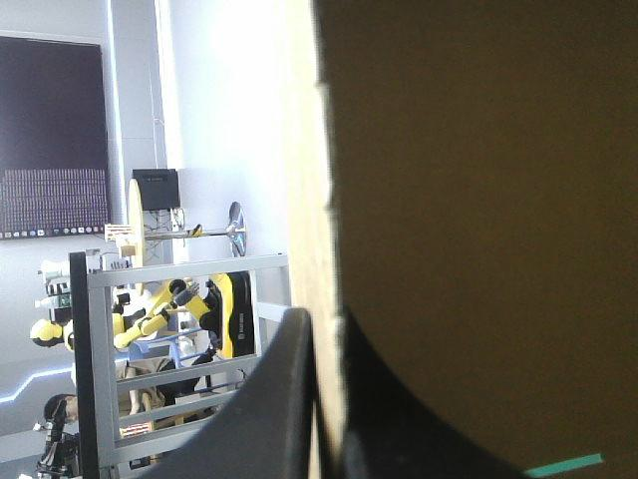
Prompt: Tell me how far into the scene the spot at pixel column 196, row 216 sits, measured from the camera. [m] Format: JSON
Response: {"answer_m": 4.134}

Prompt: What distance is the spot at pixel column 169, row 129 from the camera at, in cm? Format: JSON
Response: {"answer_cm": 456.7}

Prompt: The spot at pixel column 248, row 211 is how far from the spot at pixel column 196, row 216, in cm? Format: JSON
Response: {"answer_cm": 111.7}

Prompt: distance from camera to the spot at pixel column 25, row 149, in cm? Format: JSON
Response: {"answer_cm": 417.6}

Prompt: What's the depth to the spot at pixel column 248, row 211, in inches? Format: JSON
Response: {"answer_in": 124.8}

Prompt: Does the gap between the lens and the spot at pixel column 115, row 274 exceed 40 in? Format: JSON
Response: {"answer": true}

